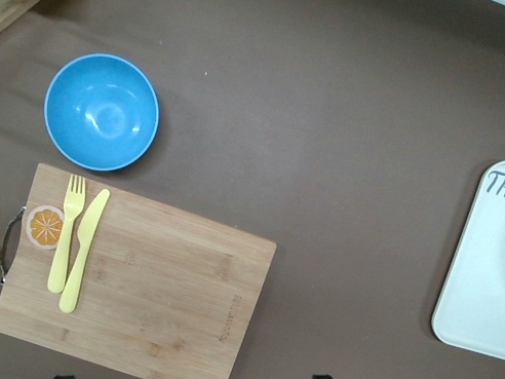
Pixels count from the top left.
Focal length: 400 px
Input: How wide is the blue bowl from the gripper's point of view? Roughly is fine.
Output: 0.13m.
Input: What is the distance between the camera and the orange at (44,223)? Roughly is fine.
Output: 0.52m.
Input: So how far away from us is the cutting board at (173,277) in this picture? Roughly is fine.
Output: 0.54m.
Input: Jaw opening for the orange at (44,223)? Roughly is fine.
Output: 0.05m.
Input: How far into the scene is the blue bowl, counting from the camera? Roughly is fine.
Output: 0.51m.
